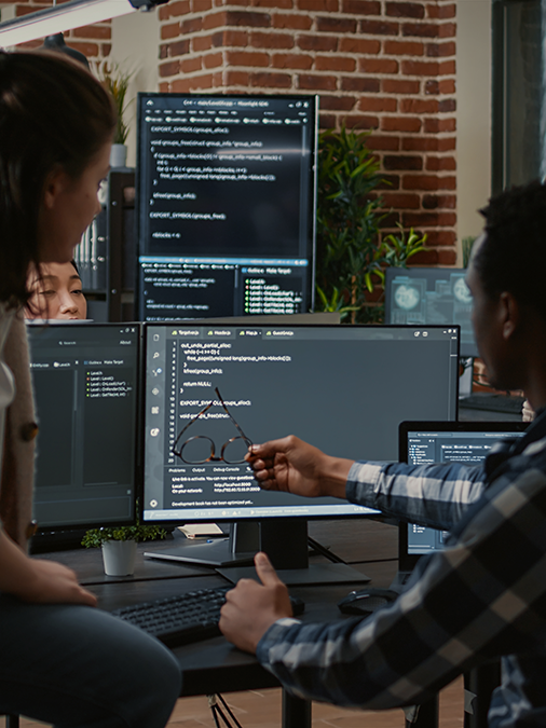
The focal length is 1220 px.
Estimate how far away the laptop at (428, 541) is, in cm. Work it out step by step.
Endpoints: (400, 424), (400, 589)
Actual span ~ 26.2 cm
Span in pixels = 589 - 424 = 165 px
Distance from the camera = focal length * actual span / span in pixels = 1220 * 26.2 / 165 = 193.7 cm
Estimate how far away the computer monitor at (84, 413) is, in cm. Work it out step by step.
Endpoints: (85, 323), (85, 526)
Actual span ~ 31.5 cm
Span in pixels = 526 - 323 = 203 px
Distance from the camera = focal length * actual span / span in pixels = 1220 * 31.5 / 203 = 189.3 cm
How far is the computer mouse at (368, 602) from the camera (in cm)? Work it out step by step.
Endpoints: (338, 607), (398, 594)
Actual span ~ 8.9 cm
Span in pixels = sqrt((398 - 338)**2 + (607 - 594)**2) = 61 px
Distance from the camera = focal length * actual span / span in pixels = 1220 * 8.9 / 61 = 178.0 cm
